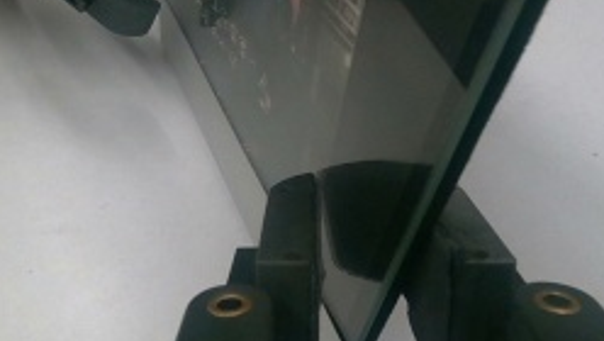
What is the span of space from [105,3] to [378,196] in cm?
16.5

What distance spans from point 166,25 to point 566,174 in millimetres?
155

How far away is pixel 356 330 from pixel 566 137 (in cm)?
11.9

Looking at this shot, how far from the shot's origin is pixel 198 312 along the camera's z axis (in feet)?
0.216

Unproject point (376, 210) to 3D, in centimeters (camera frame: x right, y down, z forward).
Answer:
(1.1, 0.6, 7.8)

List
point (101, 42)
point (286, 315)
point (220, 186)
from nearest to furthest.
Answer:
point (286, 315), point (220, 186), point (101, 42)

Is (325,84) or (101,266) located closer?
(325,84)

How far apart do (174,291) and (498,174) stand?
106mm

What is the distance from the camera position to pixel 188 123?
0.639ft

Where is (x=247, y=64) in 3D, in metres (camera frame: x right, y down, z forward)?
(-0.012, -0.024, 0.123)

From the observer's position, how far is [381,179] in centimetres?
7.5

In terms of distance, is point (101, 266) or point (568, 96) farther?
point (568, 96)

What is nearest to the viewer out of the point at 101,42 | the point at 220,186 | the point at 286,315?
the point at 286,315

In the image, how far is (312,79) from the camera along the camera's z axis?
0.087 metres

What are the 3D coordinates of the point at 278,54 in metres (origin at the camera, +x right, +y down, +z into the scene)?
(-0.004, -0.021, 0.097)

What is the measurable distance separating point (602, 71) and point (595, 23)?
0.029 m

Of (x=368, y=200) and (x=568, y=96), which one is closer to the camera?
(x=368, y=200)

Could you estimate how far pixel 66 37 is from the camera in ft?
0.760

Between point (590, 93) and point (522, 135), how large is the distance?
3.3 centimetres

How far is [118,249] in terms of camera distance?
0.166 m

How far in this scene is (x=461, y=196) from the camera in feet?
0.288

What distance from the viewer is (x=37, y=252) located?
0.551 ft

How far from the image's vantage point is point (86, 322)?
0.152 m
